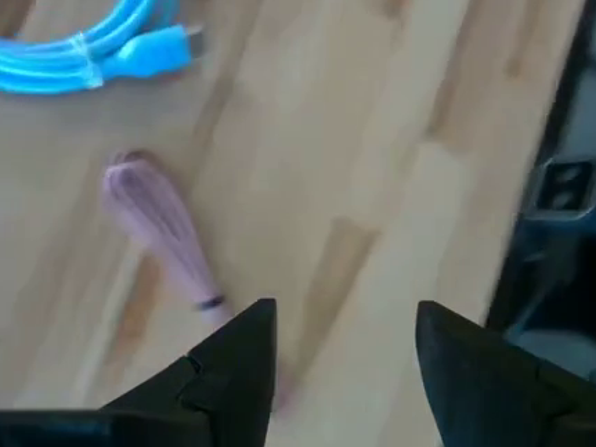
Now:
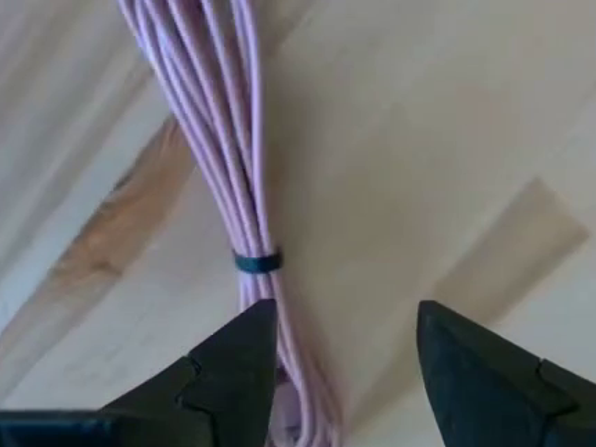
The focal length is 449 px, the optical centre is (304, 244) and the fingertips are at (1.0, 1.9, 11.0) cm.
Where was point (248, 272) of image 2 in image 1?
[207, 308]
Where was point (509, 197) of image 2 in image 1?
[327, 231]
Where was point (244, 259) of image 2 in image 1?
[203, 302]
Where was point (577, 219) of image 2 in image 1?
[366, 227]
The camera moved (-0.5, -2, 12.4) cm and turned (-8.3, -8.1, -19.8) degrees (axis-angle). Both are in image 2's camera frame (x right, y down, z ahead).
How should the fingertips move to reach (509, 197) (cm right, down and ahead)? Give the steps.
Match in image 1: (327, 231)
Lens distortion: small
Corrected for the turn = (327, 231) rotated by (8.3, 8.1, 19.8) degrees = (406, 186)
Parallax in x = 406 − 509 = -103 px
Pixels from centre = 406 − 304 = 102 px
Depth = (focal length × move right − pixels from centre × move ahead) ÷ parallax = (449 × (-0.5) − 102 × 12.4) ÷ (-103) = (-224.5 − 1264.8) ÷ (-103) = -1489.3 ÷ (-103) = 14.5 cm
Right of the camera = (x − centre x) × depth ÷ focal length = (509 − 304) × 14.5 ÷ 449 = 6.6 cm
Down from the camera = (y − centre y) × depth ÷ focal length = (197 − 244) × 14.5 ÷ 449 = -1.5 cm
Offset = (right, down, depth) − fingertips = (6.6, -1.5, 14.5) − (1.0, 1.9, 11.0) = (5.6, -3.4, 3.5) cm
Would the fingertips close on that exact spot? no
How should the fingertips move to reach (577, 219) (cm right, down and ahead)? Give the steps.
Match in image 1: (366, 227)
Lens distortion: small
Corrected for the turn = (366, 227) rotated by (8.3, 8.1, 19.8) degrees = (446, 195)
Parallax in x = 446 − 577 = -131 px
Pixels from centre = 446 − 304 = 142 px
Depth = (focal length × move right − pixels from centre × move ahead) ÷ parallax = (449 × (-0.5) − 142 × 12.4) ÷ (-131) = (-224.5 − 1760.8) ÷ (-131) = -1985.3 ÷ (-131) = 15.2 cm
Right of the camera = (x − centre x) × depth ÷ focal length = (577 − 304) × 15.2 ÷ 449 = 9.2 cm
Down from the camera = (y − centre y) × depth ÷ focal length = (219 − 244) × 15.2 ÷ 449 = -0.8 cm
Offset = (right, down, depth) − fingertips = (9.2, -0.8, 15.2) − (1.0, 1.9, 11.0) = (8.2, -2.7, 4.2) cm
Would the fingertips close on that exact spot? no
